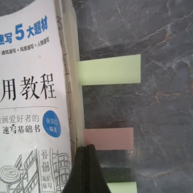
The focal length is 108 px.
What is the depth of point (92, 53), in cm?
10.7
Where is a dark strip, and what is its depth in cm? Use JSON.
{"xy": [117, 174], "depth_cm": 10.8}
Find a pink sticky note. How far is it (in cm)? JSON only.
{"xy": [109, 138], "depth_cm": 10.0}
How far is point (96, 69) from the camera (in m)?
0.09
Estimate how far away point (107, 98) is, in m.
0.11
